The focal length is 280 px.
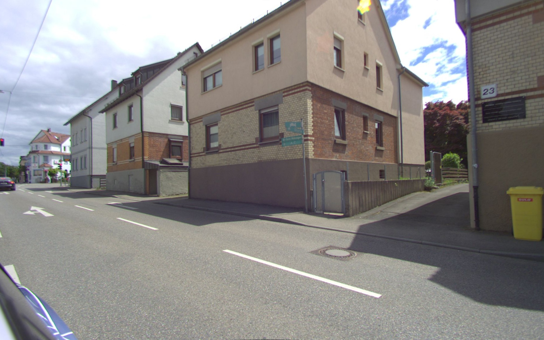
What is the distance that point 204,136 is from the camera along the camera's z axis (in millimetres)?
15346

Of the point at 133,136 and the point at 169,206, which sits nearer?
the point at 169,206

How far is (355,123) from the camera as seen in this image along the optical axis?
13210 mm

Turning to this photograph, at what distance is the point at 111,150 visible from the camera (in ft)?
85.3

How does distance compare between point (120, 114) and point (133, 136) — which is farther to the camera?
point (120, 114)

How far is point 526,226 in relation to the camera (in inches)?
229

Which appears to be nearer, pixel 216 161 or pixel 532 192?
pixel 532 192

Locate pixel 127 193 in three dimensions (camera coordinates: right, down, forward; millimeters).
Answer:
(-11118, 1845, 22339)

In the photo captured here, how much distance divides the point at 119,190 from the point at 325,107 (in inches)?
787

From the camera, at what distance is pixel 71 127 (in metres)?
37.2

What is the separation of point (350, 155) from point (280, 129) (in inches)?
142

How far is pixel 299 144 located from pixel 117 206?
29.8ft

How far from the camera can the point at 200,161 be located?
15.5m

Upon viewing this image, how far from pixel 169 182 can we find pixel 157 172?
2672 millimetres

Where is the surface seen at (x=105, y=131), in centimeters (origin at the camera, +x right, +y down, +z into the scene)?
(-1841, -409, 3207)

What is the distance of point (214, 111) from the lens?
14.7m

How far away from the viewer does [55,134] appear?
3087 inches

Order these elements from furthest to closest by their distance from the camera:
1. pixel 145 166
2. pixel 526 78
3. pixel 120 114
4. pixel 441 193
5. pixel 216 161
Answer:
pixel 120 114, pixel 145 166, pixel 216 161, pixel 441 193, pixel 526 78

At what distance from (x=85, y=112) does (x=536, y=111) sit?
117ft

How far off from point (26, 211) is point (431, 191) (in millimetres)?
17856

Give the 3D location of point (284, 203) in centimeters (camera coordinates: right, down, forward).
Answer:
(64, 130, 1118)

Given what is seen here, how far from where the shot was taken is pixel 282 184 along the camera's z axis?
11.2 meters

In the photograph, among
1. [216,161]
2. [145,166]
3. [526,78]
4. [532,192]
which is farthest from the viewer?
[145,166]
